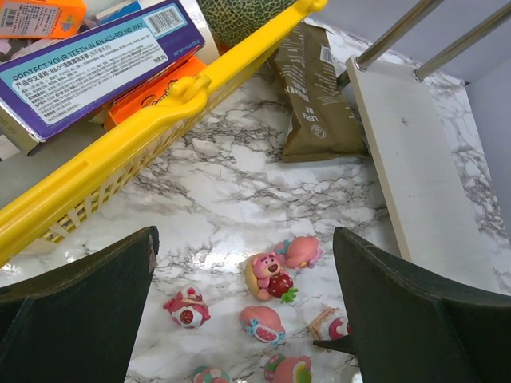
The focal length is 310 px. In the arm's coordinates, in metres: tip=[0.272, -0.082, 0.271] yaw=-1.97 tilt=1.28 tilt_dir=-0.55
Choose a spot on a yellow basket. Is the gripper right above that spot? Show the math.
Yellow basket: pixel (53, 207)
Going straight down, the gripper lands at: (158, 283)
Error right in the image ≈ -0.082 m
Error up in the image ≈ 0.008 m
Image right, in the arm's axes = (cos(yaw), sin(yaw)) = (cos(-1.97), sin(-1.97)) = (-0.389, -0.921)
Image up, in the arm's axes = (-sin(yaw), cos(yaw)) = (0.921, -0.389)
Move = error right × image right + error up × image up = -0.082 × (-0.389, -0.921) + 0.008 × (0.921, -0.389) = (0.039, 0.072) m
New position = tip + move = (0.272, -0.082) + (0.039, 0.072) = (0.311, -0.010) m
Distance to move = √(0.039² + 0.072²) = 0.082 m
Lined up (within 0.02 m)? 0.082 ≥ 0.02, so no
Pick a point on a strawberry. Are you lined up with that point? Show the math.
Strawberry: pixel (281, 287)
Going straight down, the gripper lands at: (158, 283)
Error right in the image ≈ 0.136 m
Error up in the image ≈ -0.004 m
Image right, in the arm's axes = (cos(yaw), sin(yaw)) = (cos(-1.97), sin(-1.97)) = (-0.389, -0.921)
Image up, in the arm's axes = (-sin(yaw), cos(yaw)) = (0.921, -0.389)
Move = error right × image right + error up × image up = 0.136 × (-0.389, -0.921) + (-0.004) × (0.921, -0.389) = (-0.057, -0.124) m
New position = tip + move = (0.272, -0.082) + (-0.057, -0.124) = (0.215, -0.206) m
Distance to move = √((-0.057)² + (-0.124)²) = 0.136 m
Lined up (within 0.02 m)? 0.136 ≥ 0.02, so no
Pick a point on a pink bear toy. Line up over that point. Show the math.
Pink bear toy: pixel (302, 253)
Going straight down, the gripper lands at: (158, 283)
Error right in the image ≈ 0.167 m
Error up in the image ≈ 0.039 m
Image right, in the arm's axes = (cos(yaw), sin(yaw)) = (cos(-1.97), sin(-1.97)) = (-0.389, -0.921)
Image up, in the arm's axes = (-sin(yaw), cos(yaw)) = (0.921, -0.389)
Move = error right × image right + error up × image up = 0.167 × (-0.389, -0.921) + 0.039 × (0.921, -0.389) = (-0.029, -0.169) m
New position = tip + move = (0.272, -0.082) + (-0.029, -0.169) = (0.243, -0.251) m
Distance to move = √((-0.029)² + (-0.169)²) = 0.171 m
Lined up before moving (within 0.02 m)? 0.171 ≥ 0.02, so no
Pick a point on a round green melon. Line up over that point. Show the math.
Round green melon: pixel (233, 19)
Going straight down, the gripper lands at: (158, 283)
Error right in the image ≈ 0.021 m
Error up in the image ≈ 0.248 m
Image right, in the arm's axes = (cos(yaw), sin(yaw)) = (cos(-1.97), sin(-1.97)) = (-0.389, -0.921)
Image up, in the arm's axes = (-sin(yaw), cos(yaw)) = (0.921, -0.389)
Move = error right × image right + error up × image up = 0.021 × (-0.389, -0.921) + 0.248 × (0.921, -0.389) = (0.220, -0.116) m
New position = tip + move = (0.272, -0.082) + (0.220, -0.116) = (0.492, -0.198) m
Distance to move = √(0.220² + (-0.116)²) = 0.249 m
Lined up before moving (within 0.02 m)? 0.249 ≥ 0.02, so no
